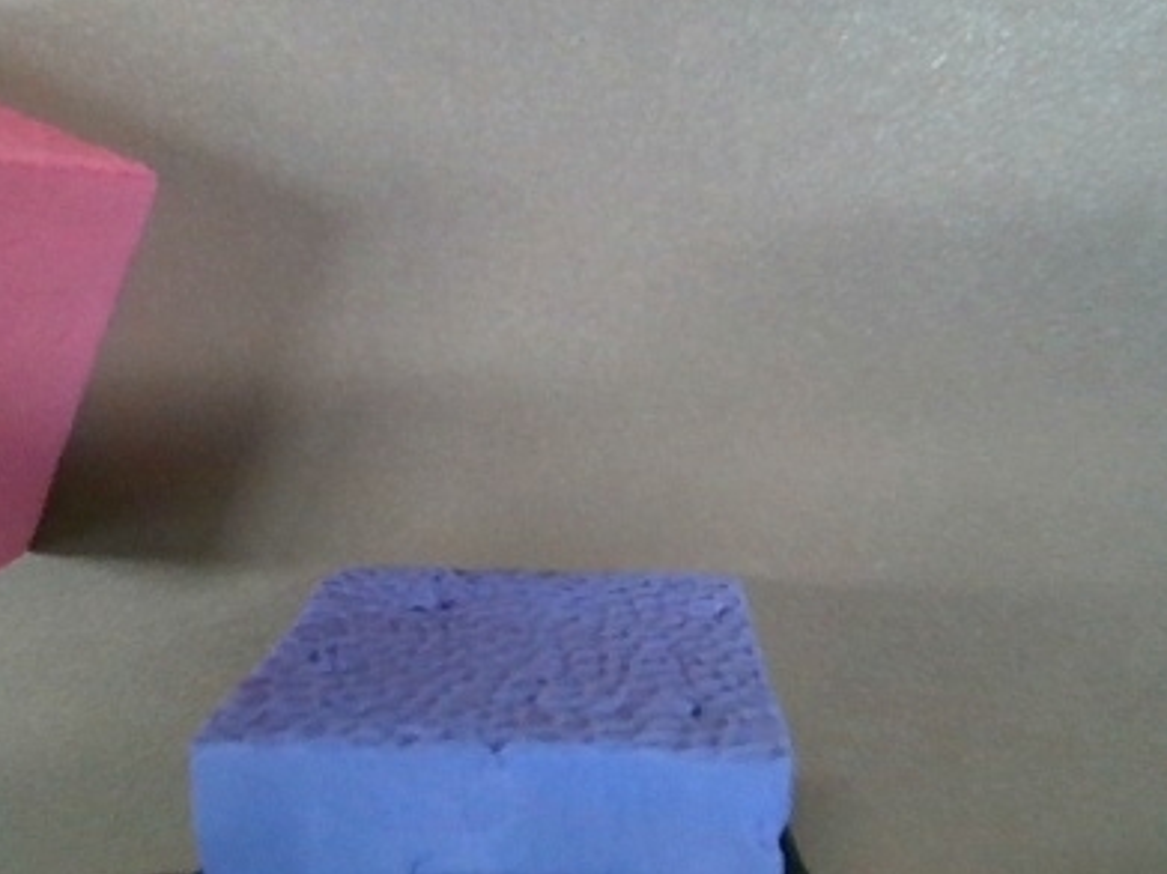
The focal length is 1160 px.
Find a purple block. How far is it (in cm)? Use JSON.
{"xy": [496, 794], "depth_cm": 10.8}
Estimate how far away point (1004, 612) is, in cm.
16.5
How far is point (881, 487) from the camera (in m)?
0.16
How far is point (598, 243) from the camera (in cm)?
15.8
